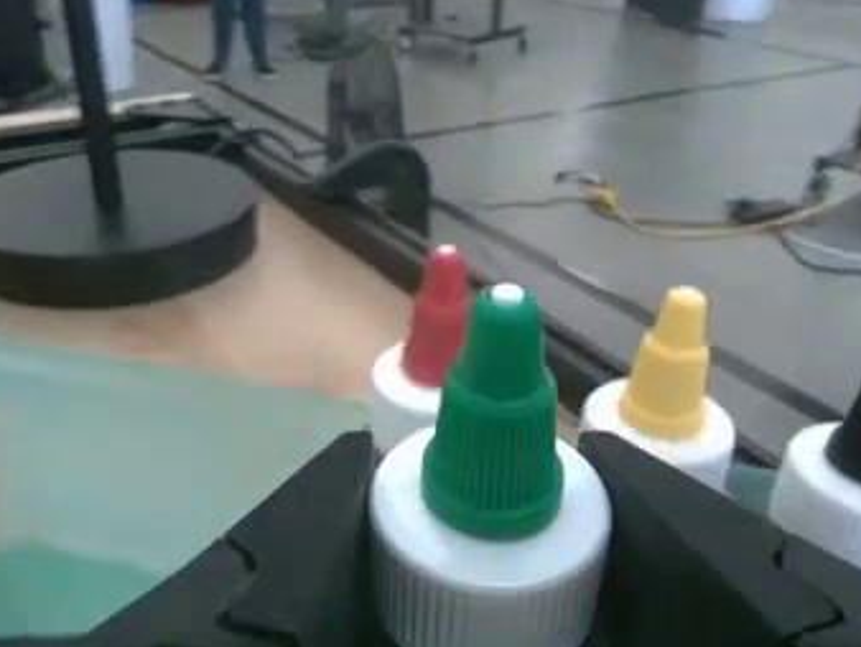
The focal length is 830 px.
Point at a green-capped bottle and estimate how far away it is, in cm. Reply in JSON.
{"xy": [490, 526], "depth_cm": 8.4}
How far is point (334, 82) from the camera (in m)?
2.361
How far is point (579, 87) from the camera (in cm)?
395.6
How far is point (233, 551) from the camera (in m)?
0.073
